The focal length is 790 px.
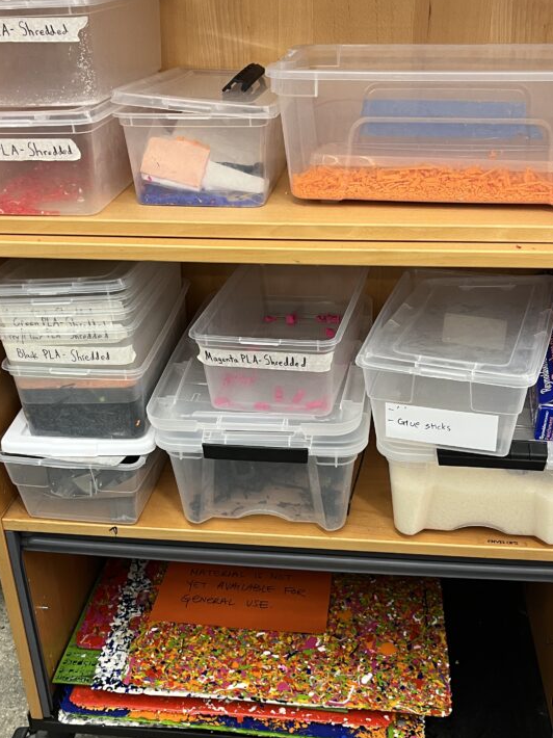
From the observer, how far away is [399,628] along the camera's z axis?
133cm

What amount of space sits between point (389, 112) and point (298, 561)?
1.98 ft

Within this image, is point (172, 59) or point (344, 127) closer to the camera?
point (344, 127)

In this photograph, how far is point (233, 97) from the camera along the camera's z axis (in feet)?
3.21

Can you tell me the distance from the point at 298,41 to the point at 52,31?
40 centimetres

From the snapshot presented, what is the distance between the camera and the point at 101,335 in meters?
1.03

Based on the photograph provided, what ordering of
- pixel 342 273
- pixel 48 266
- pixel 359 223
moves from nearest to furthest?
pixel 359 223
pixel 48 266
pixel 342 273

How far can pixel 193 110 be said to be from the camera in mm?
950

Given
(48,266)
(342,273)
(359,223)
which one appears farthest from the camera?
(342,273)

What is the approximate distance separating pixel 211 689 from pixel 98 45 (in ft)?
3.04

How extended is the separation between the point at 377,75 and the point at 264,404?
0.45m

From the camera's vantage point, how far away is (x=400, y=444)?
3.37 ft

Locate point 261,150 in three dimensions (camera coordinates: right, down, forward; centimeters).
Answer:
(-2, -27, 97)

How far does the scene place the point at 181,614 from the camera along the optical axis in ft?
4.44

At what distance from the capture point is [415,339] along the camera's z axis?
1.05m

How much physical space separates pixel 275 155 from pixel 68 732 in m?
0.94

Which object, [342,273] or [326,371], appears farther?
[342,273]

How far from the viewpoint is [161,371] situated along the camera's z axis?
1193mm

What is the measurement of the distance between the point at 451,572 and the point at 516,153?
552 millimetres

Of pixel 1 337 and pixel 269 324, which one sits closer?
pixel 1 337

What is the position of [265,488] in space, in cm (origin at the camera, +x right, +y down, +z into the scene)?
(-2, 17, 112)

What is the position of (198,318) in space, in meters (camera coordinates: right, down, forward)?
(-0.11, -0.07, 1.11)

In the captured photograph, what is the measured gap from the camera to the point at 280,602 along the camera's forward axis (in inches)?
53.9
